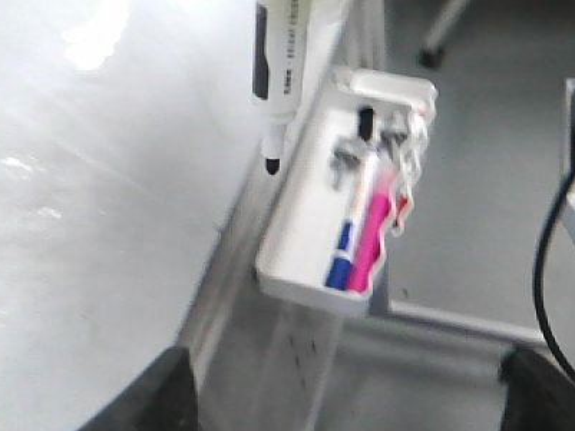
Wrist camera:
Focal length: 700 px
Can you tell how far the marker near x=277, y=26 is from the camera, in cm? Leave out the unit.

21

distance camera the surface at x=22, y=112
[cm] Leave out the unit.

29

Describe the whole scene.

A marker with its dark tip pointing down is in the upper part of the view, in front of a pale, shiny surface. Beside that surface is a white container with wavy edges holding a few items, including a pink one and a blue and white one. The background is mostly grey and blurry, with dark shapes at the bottom corners and a thin black cable on the right.

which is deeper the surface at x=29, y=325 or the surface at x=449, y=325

surface at x=449, y=325

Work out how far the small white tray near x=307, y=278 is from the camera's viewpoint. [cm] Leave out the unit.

52

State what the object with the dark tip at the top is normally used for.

Writing or drawing.

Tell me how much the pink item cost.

I can't tell its price from the photo.

